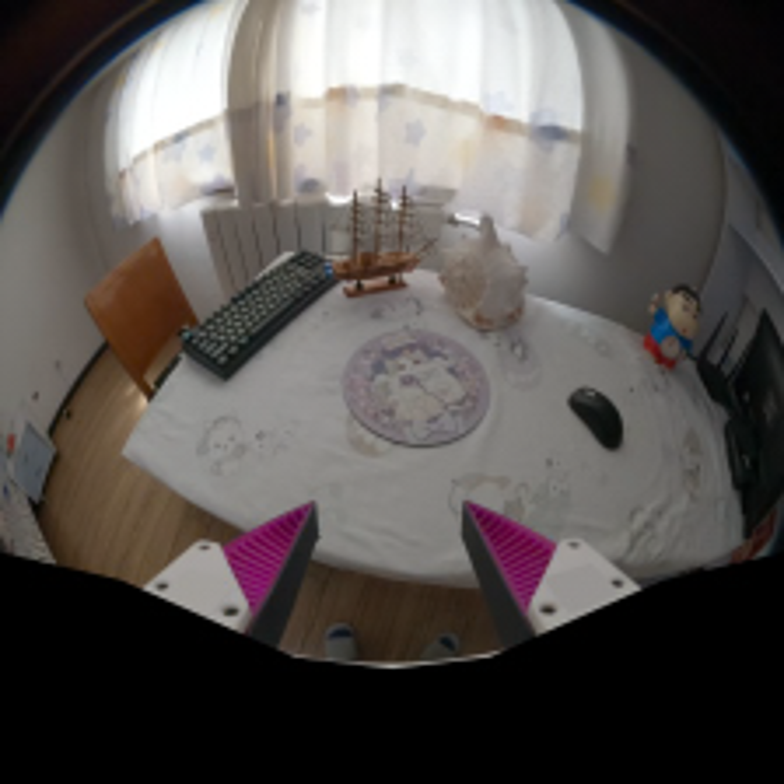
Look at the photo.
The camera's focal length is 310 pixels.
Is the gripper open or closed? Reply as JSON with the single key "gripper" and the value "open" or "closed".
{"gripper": "open"}
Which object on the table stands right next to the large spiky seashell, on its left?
A wooden model sailing ship stands to the left of the seashell.
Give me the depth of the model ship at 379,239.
approx. 51.6 centimeters
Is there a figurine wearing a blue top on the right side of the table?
Yes, there is.
